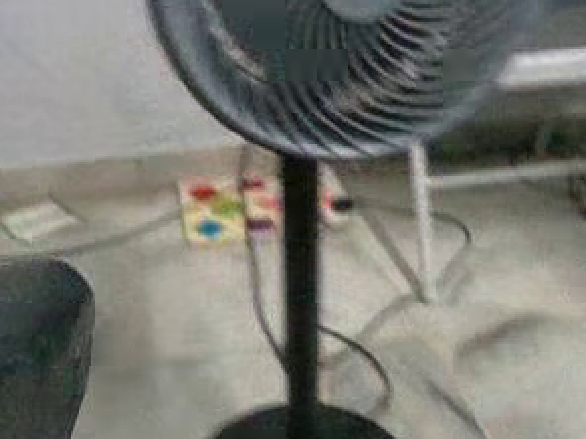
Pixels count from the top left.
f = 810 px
**Question:** How long would a straight line from point (387, 416) to point (214, 64) be, in centimetres? No need to be exact. Leave out the unit.
**Answer:** 68

**Question:** please estimate depth for point (402, 414)
Report lengths in centimetres. No need to be exact. Leave out the unit.
**Answer:** 107

**Question:** Compute the norm of the vector from point (313, 418) to point (14, 329). Report lengths in centimetres. No need to be exact. Leave out the unit.
**Answer:** 80

**Question:** Report the point-to-point distance between point (402, 414) and point (468, 428). Report lengths in centimetres. No need to be exact. Leave out the unit.
**Answer:** 9

**Question:** Tell me the distance between the camera and point (14, 329). Report lengths in centimetres. No need to be exact. Leave out the unit.
**Answer:** 8

**Question:** How far does point (214, 64) lie from the point of view of this shot, in centimetres? No need to be exact. Leave out the unit.
**Answer:** 52

